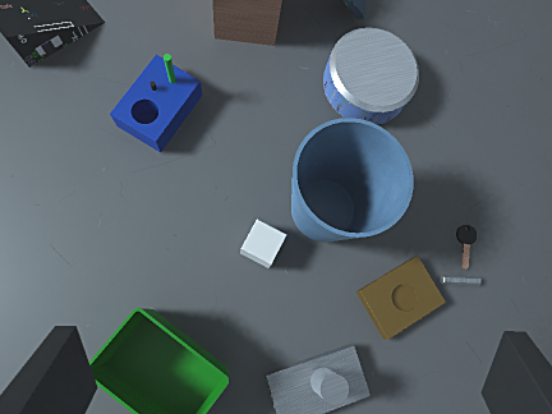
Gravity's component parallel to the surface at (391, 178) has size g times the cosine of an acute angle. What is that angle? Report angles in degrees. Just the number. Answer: 8
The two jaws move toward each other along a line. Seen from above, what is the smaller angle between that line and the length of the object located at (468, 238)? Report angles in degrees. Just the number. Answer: 82
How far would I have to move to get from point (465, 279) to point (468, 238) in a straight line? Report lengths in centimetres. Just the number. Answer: 4.0
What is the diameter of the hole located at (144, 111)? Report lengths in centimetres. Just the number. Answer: 2.2
